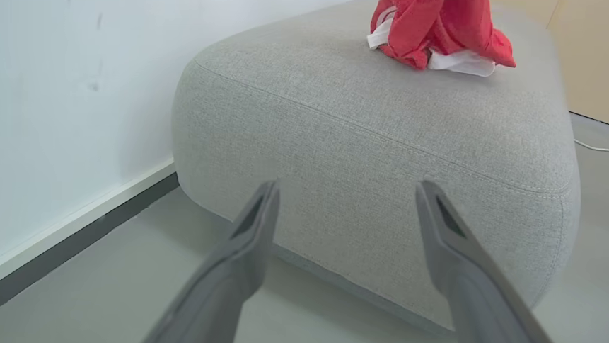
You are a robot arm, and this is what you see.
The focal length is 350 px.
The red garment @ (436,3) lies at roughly 37.5 cm from the camera.
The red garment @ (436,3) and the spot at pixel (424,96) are 10.5 cm apart.
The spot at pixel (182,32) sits 59.4 cm from the camera.
